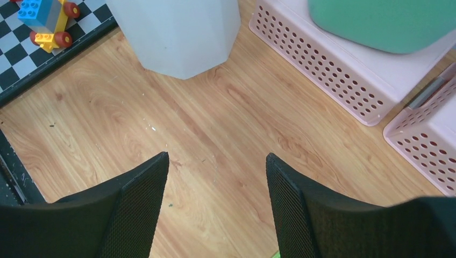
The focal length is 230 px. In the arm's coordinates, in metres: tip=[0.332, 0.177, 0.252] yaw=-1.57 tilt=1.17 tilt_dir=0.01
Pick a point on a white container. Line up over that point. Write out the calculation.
White container: at (181, 32)
Where the gripper would land: (227, 183)
Gap right in the image: about -0.061 m
Gap up in the image: about 0.197 m
Image right, in the arm's axes = (cos(yaw), sin(yaw)) = (cos(-1.57), sin(-1.57)) = (0.001, -1.000)
Image up, in the arm's axes = (-sin(yaw), cos(yaw)) = (1.000, 0.001)
Move = gap right * image right + gap up * image up = -0.061 * (0.001, -1.000) + 0.197 * (1.000, 0.001) = (0.197, 0.061) m
Goal = tip + move = (0.332, 0.177) + (0.197, 0.061) = (0.529, 0.238) m
Distance to move = sqrt(0.197^2 + 0.061^2) = 0.206 m
Lined up already (within 0.02 m)? 0.206 >= 0.02, so no
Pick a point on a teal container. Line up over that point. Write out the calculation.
Teal container: at (396, 26)
Where the gripper would land: (227, 183)
Gap right in the image: about 0.206 m
Gap up in the image: about 0.171 m
Image right, in the arm's axes = (cos(yaw), sin(yaw)) = (cos(-1.57), sin(-1.57)) = (0.001, -1.000)
Image up, in the arm's axes = (-sin(yaw), cos(yaw)) = (1.000, 0.001)
Move = gap right * image right + gap up * image up = 0.206 * (0.001, -1.000) + 0.171 * (1.000, 0.001) = (0.171, -0.206) m
Goal = tip + move = (0.332, 0.177) + (0.171, -0.206) = (0.503, -0.029) m
Distance to move = sqrt(0.171^2 + (-0.206)^2) = 0.268 m
Lined up already (within 0.02 m)? 0.268 >= 0.02, so no
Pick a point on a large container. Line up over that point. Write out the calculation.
Large container: at (368, 77)
Where the gripper would land: (227, 183)
Gap right in the image: about 0.198 m
Gap up in the image: about 0.136 m
Image right, in the arm's axes = (cos(yaw), sin(yaw)) = (cos(-1.57), sin(-1.57)) = (0.001, -1.000)
Image up, in the arm's axes = (-sin(yaw), cos(yaw)) = (1.000, 0.001)
Move = gap right * image right + gap up * image up = 0.198 * (0.001, -1.000) + 0.136 * (1.000, 0.001) = (0.136, -0.198) m
Goal = tip + move = (0.332, 0.177) + (0.136, -0.198) = (0.468, -0.021) m
Distance to move = sqrt(0.136^2 + (-0.198)^2) = 0.240 m
Lined up already (within 0.02 m)? 0.240 >= 0.02, so no
